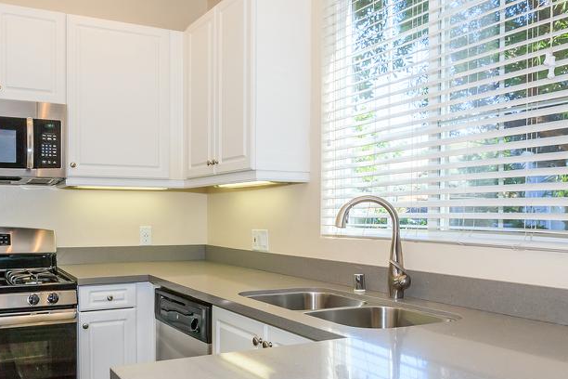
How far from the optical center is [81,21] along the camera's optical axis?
2.77m

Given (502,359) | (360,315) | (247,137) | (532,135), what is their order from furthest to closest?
(247,137) → (360,315) → (532,135) → (502,359)

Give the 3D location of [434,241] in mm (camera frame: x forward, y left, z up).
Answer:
(1987, -510, -185)

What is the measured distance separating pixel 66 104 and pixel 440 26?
1.79 meters

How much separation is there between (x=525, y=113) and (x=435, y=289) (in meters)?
0.64

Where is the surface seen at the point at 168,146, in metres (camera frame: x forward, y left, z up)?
(3.03, 0.66, 0.24)

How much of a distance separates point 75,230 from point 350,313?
5.73 feet

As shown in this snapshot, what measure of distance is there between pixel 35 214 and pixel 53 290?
27.6 inches

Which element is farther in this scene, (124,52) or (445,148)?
(124,52)

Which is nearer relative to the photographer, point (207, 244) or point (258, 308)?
point (258, 308)

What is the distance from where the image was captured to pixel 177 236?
133 inches

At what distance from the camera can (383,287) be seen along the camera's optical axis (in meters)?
2.16

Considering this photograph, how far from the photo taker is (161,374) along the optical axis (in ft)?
3.45

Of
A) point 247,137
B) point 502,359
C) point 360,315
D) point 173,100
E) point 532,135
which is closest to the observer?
point 502,359

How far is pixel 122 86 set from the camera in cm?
289

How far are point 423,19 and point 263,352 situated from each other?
144 cm

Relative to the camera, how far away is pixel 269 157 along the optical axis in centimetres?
249

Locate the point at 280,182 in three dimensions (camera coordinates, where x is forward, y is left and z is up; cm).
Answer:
(267, 3, 3)

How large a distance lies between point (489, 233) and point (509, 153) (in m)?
0.26

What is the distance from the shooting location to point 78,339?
2.42 metres

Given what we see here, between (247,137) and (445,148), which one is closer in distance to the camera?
(445,148)

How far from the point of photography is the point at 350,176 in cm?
238

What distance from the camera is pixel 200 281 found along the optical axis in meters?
2.42
